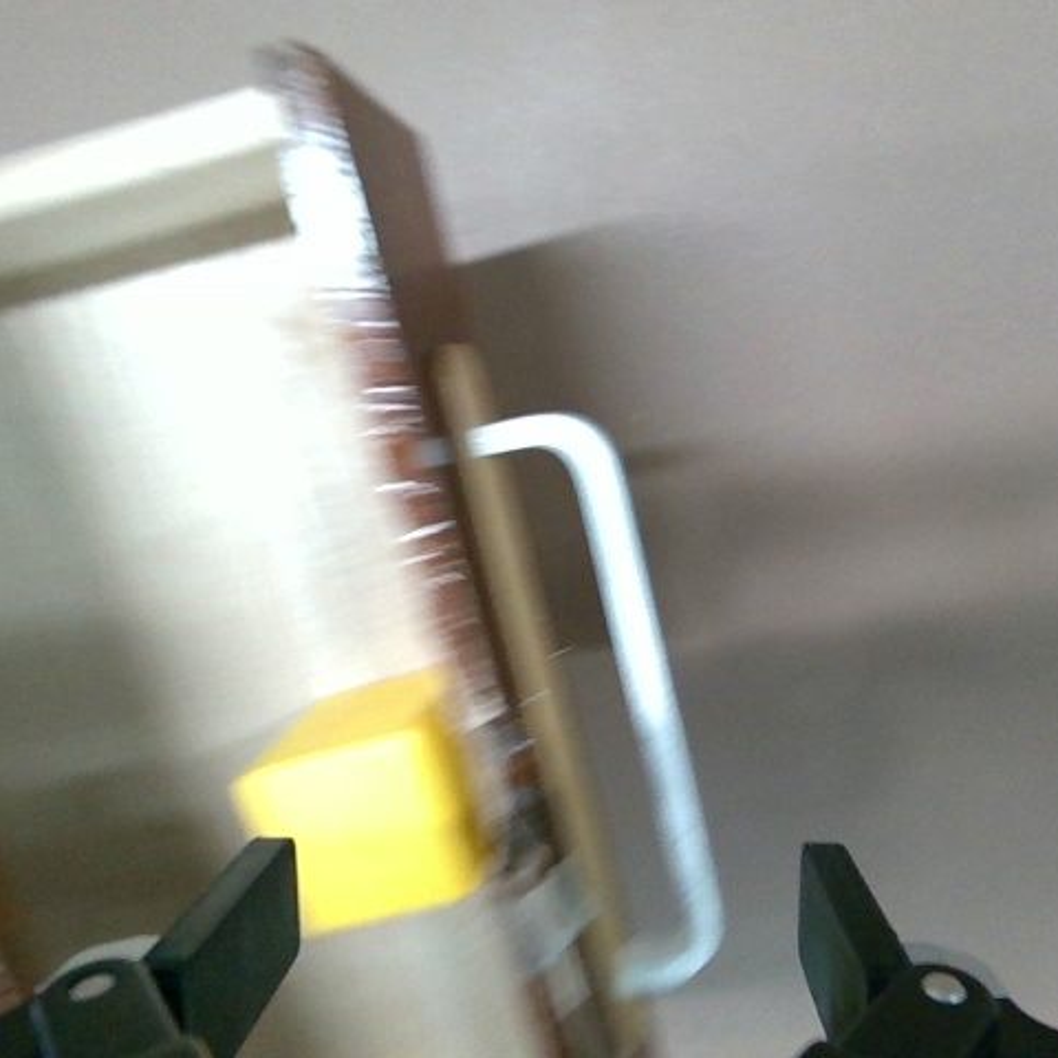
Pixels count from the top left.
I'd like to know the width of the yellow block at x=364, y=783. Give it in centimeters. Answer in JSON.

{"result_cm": 5.9}

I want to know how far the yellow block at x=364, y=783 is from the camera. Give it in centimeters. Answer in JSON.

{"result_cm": 21.8}

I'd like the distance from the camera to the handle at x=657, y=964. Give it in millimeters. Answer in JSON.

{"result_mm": 236}

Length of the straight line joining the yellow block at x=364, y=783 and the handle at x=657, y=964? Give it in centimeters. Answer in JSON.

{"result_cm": 9.6}

